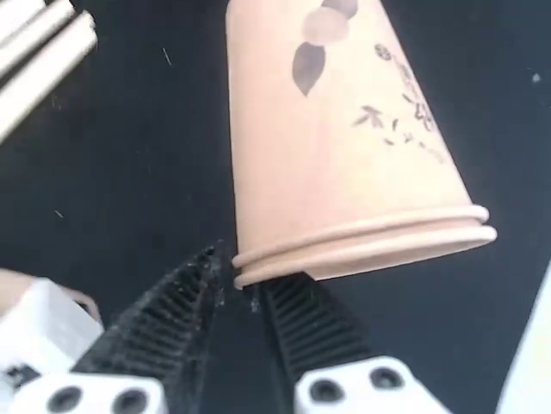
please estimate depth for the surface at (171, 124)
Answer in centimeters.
Around 22 centimeters.
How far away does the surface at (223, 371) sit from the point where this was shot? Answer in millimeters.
Roughly 257 millimeters from the viewpoint.
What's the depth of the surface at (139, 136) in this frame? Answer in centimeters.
Maybe 22 centimeters.
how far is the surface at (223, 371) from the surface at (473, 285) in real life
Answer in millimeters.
245 millimeters
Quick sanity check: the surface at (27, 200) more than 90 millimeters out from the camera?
yes
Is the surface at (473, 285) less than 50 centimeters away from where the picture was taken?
yes
